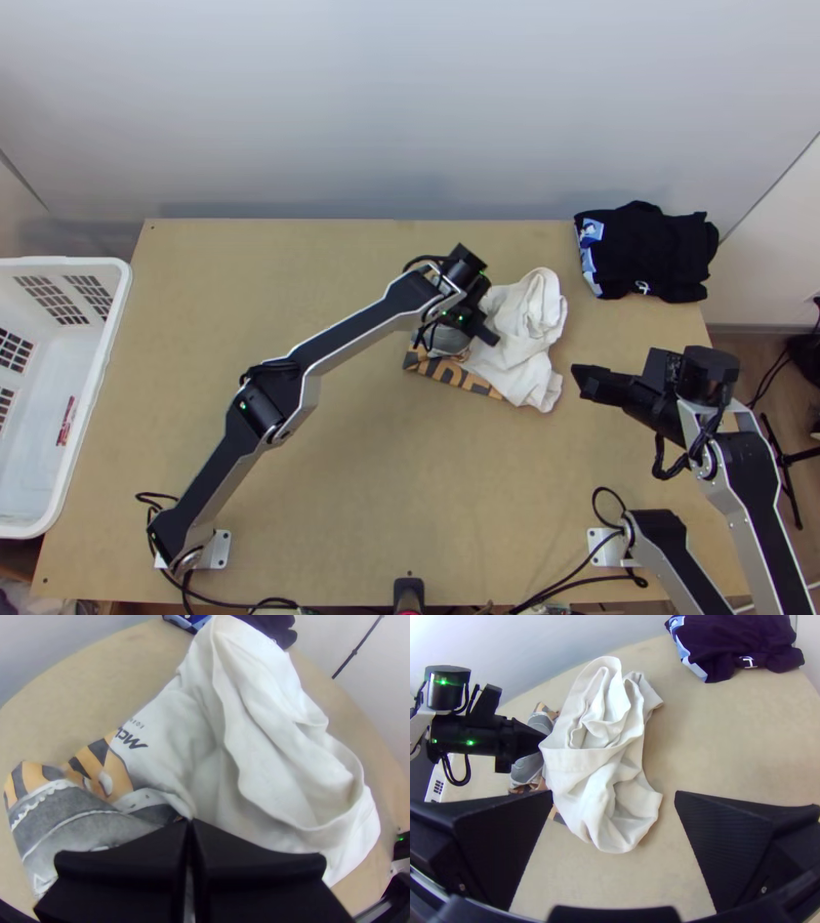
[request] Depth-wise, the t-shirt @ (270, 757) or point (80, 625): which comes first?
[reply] the t-shirt @ (270, 757)
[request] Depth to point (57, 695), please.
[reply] ~18.0 cm
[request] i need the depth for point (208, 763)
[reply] ~13.9 cm
